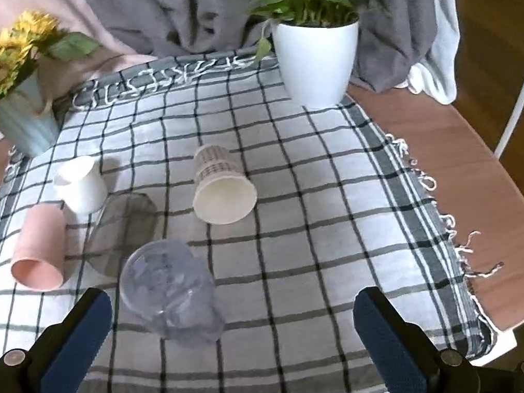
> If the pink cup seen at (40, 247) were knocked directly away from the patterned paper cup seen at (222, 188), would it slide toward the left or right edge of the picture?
Left
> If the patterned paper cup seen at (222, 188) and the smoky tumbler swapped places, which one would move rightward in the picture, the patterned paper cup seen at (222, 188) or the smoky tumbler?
The smoky tumbler
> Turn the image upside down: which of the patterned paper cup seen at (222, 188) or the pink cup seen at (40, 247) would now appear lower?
The patterned paper cup
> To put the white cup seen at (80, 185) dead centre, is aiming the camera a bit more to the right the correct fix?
No
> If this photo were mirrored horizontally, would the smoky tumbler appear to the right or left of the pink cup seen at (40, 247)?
Left
